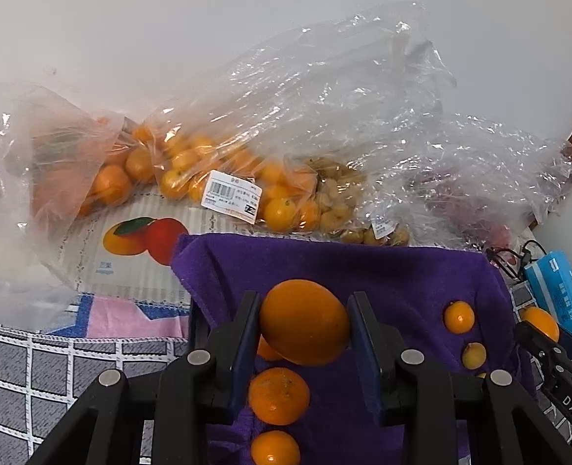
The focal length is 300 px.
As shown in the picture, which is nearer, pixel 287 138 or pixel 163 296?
pixel 163 296

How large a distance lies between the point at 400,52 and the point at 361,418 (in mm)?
288

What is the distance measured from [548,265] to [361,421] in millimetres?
344

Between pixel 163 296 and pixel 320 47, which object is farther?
pixel 163 296

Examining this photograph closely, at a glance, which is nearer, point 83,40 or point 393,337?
point 393,337

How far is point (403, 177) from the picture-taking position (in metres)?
0.28

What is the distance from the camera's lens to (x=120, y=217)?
0.857 ft

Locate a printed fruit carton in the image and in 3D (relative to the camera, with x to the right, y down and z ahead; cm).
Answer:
[133,241], at (-13.9, 0.9, 25.1)

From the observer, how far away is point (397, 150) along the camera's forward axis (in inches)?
11.05

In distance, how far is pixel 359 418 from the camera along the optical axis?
203 mm

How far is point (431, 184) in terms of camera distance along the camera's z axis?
27.5cm

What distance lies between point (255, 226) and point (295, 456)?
0.20m

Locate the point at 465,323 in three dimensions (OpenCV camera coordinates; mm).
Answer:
(178, 94, 257)

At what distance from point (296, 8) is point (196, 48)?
10.7 cm

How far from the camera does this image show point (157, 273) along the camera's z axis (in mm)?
240

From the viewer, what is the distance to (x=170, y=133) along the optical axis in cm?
26.7

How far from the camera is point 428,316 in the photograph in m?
0.27

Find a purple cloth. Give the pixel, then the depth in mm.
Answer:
(398, 285), 284 mm

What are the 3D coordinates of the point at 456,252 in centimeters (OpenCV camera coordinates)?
(18.7, 2.3, 29.7)
